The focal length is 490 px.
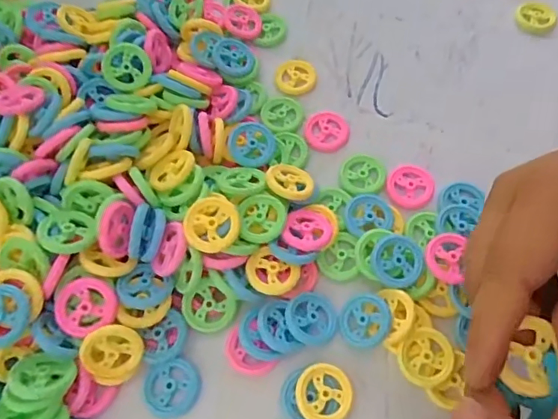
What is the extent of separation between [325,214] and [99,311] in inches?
5.32

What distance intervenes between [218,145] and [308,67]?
0.310 ft

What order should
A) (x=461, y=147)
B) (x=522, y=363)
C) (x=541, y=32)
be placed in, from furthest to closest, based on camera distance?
(x=541, y=32), (x=461, y=147), (x=522, y=363)

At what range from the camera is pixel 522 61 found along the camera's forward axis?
0.35 meters

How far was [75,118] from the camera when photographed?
29.6 cm

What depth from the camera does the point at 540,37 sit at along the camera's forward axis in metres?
0.35

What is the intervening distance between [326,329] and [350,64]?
19.7cm

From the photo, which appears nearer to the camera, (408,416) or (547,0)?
(408,416)

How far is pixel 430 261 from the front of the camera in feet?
0.91

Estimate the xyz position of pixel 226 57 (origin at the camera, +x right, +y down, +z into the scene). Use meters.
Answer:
(-0.037, -0.107, 0.343)

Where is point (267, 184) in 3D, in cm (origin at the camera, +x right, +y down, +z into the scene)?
(-0.7, -1.5, 29.0)

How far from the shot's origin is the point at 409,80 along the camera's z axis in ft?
1.15

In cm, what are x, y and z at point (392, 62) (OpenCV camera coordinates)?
(8.4, -10.9, 35.7)

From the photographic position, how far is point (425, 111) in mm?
337

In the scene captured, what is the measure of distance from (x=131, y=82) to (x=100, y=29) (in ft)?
0.17

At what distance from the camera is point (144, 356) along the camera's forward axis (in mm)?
268

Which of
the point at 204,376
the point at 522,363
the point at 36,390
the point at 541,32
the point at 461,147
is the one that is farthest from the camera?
the point at 541,32

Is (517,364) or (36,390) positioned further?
(36,390)

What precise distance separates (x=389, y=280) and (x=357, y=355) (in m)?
0.04

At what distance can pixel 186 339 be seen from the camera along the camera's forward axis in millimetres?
274

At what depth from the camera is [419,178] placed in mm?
311

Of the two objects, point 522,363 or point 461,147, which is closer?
point 522,363

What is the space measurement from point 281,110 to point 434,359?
0.18 meters
